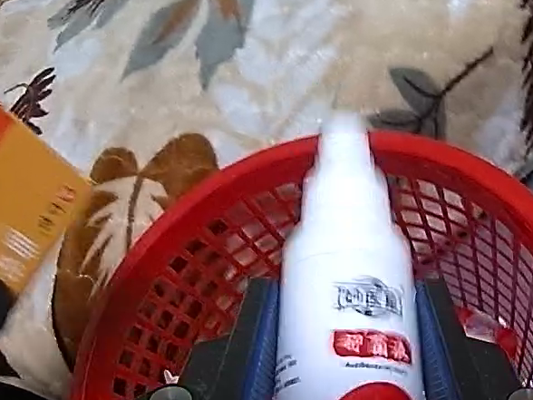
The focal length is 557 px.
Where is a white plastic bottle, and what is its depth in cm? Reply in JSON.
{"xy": [348, 323], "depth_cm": 10.0}
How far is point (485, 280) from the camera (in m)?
0.245
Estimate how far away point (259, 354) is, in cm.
9.5
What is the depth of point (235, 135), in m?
0.280
